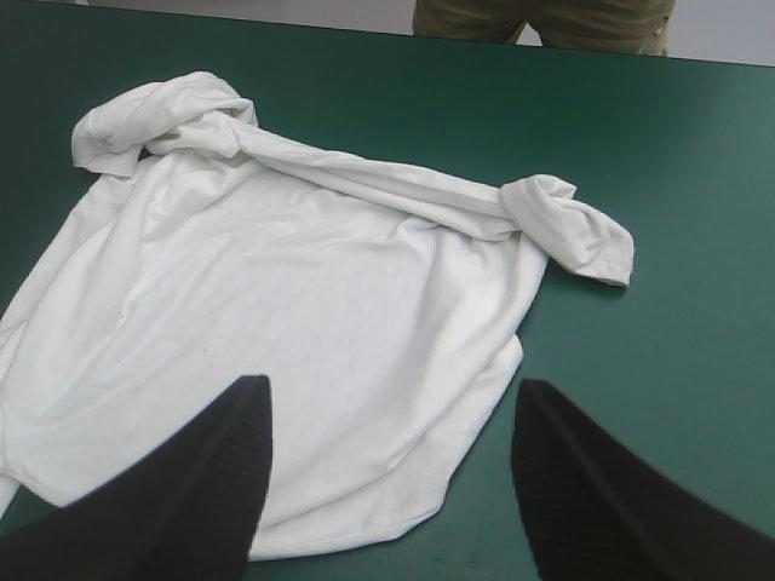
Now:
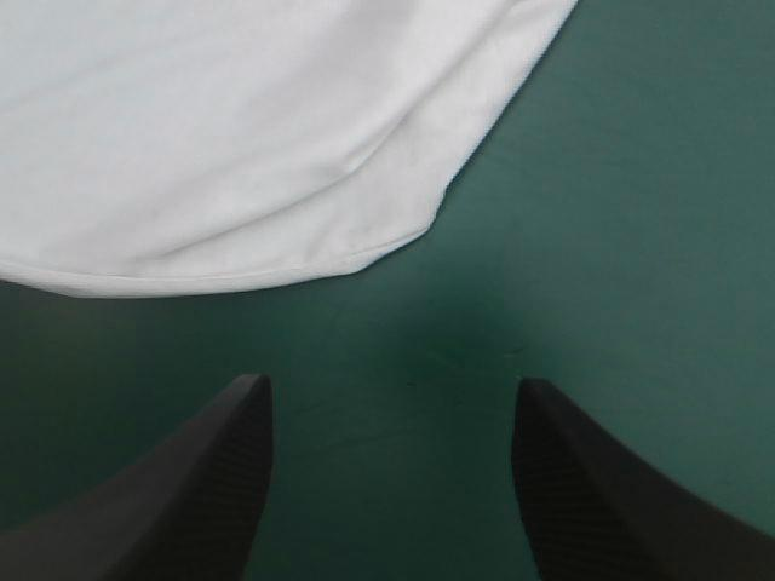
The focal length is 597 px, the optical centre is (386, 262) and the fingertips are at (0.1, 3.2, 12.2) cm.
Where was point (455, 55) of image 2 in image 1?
[450, 400]
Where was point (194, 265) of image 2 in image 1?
[288, 534]
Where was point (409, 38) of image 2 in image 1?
[424, 389]
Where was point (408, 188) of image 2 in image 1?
[426, 480]
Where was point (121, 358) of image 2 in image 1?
out of view
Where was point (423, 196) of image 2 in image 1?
[435, 485]
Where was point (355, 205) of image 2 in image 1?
[394, 491]
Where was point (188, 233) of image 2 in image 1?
[286, 510]
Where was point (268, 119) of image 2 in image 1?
[341, 435]
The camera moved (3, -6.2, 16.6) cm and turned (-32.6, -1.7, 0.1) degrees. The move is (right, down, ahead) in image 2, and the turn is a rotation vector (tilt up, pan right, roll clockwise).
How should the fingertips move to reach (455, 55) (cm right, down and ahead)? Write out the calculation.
Match in image 1: (450, 400)
Lens distortion: small
With the camera's turn undone = (450, 400) rotated by (32.6, 1.7, -0.1) degrees = (471, 49)
Parallax in x = 471 - 455 = 16 px
Pixels from centre = 471 - 386 = 85 px
Depth = (focal length * move right - pixels from centre * move ahead) / parallax = (597 * 3 - 85 * 16.6) / 16 = (1791 - 1411) / 16 = 380 / 16 = 23.8 cm
Right of the camera = (x - centre x) * depth / focal length = (455 - 386) * 23.8 / 597 = 2.8 cm
Down from the camera = (y - centre y) * depth / focal length = (55 - 262) * 23.8 / 597 = -8.3 cm
Offset = (right, down, depth) - fingertips = (2.8, -8.3, 23.8) - (0.1, 3.2, 12.2) = (2.7, -11.5, 11.6) cm
Between the fingers? no
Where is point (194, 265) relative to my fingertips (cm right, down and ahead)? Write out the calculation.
Match in image 1: (288, 534)
Lens distortion: small
With the camera's turn undone = (288, 534) rotated by (32.6, 1.7, -0.1) degrees = (314, 177)
Parallax in x = 314 - 194 = 120 px
Pixels from centre = 314 - 386 = -72 px
Depth = (focal length * move right - pixels from centre * move ahead) / parallax = (597 * 3 - (-72) * 16.6) / 120 = (1791 - (-1195.2)) / 120 = 2986.2 / 120 = 24.9 cm
Right of the camera = (x - centre x) * depth / focal length = (194 - 386) * 24.9 / 597 = -8.0 cm
Down from the camera = (y - centre y) * depth / focal length = (265 - 262) * 24.9 / 597 = 0.1 cm
Offset = (right, down, depth) - fingertips = (-8.0, 0.1, 24.9) - (0.1, 3.2, 12.2) = (-8.1, -3.1, 12.7) cm
Between the fingers? no
